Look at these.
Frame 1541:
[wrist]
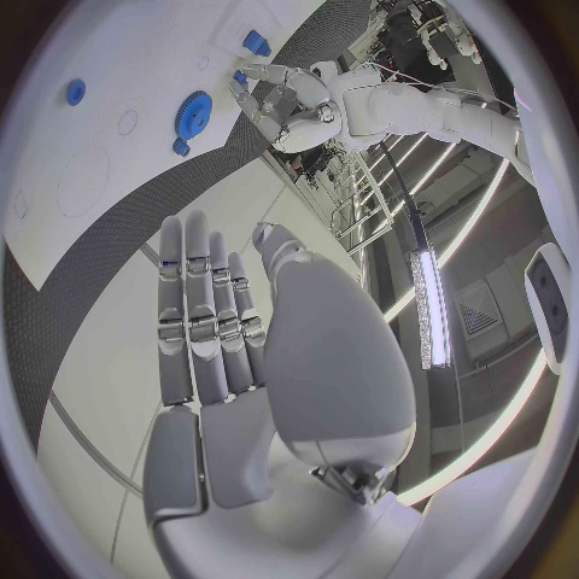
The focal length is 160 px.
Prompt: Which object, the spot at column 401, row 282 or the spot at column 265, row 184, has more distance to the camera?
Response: Farther: the spot at column 401, row 282

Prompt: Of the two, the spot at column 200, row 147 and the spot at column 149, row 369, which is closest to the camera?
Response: That's the spot at column 200, row 147.

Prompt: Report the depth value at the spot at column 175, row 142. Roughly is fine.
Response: Approximately 17 cm.

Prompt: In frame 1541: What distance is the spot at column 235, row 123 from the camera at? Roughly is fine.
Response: 28 cm.

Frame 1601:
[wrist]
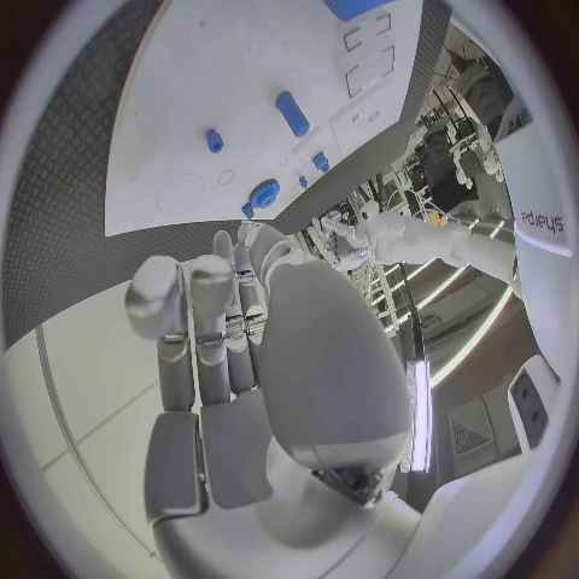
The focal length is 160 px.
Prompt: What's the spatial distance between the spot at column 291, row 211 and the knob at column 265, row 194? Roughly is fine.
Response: Around 23 cm.

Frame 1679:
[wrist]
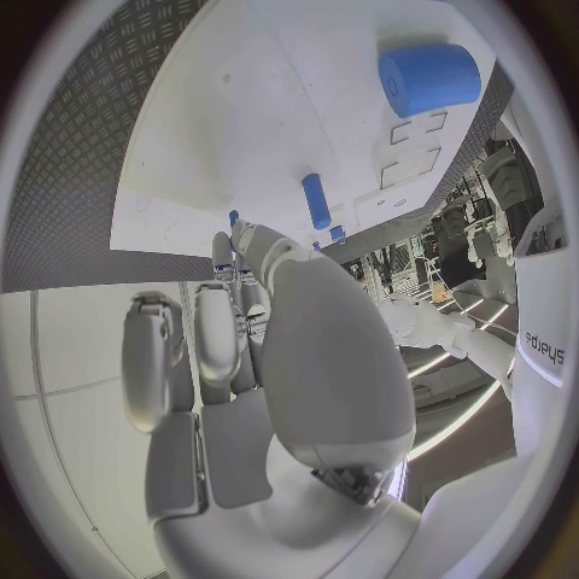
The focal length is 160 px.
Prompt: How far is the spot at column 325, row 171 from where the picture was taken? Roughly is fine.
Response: Estimated at 14 cm.

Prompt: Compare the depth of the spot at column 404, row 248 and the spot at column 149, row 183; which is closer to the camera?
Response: The spot at column 149, row 183 is closer.

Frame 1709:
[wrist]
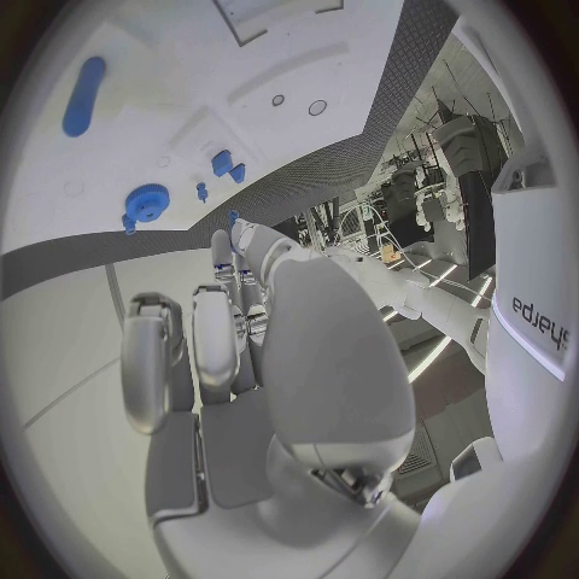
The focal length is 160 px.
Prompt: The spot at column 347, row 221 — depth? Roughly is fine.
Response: I'd estimate 240 cm.

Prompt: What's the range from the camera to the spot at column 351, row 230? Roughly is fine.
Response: About 240 cm.

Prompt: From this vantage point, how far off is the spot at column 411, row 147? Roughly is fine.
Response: It's 149 cm away.

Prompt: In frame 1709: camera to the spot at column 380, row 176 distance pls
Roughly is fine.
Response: Roughly 202 cm from the viewpoint.

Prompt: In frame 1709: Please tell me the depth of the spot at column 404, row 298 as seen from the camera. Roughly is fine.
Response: It's about 37 cm away.

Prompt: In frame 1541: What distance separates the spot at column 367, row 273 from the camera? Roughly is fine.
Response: Estimated at 223 cm.

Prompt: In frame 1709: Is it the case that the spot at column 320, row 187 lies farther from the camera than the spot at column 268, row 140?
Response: Yep

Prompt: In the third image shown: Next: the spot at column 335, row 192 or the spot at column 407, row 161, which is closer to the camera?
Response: That's the spot at column 407, row 161.

